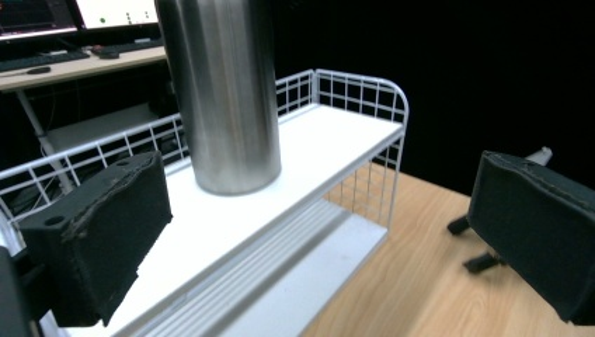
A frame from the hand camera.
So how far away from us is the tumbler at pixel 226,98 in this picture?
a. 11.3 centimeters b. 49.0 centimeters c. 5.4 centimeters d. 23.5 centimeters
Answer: d
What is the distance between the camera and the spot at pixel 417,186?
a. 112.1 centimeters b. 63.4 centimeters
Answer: b
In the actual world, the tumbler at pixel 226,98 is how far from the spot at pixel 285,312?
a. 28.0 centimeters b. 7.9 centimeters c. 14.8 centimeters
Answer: a
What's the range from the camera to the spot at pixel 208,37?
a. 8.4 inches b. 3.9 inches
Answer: a
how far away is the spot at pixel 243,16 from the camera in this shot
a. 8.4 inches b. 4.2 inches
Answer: a
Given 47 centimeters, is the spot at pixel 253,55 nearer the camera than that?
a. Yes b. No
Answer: a
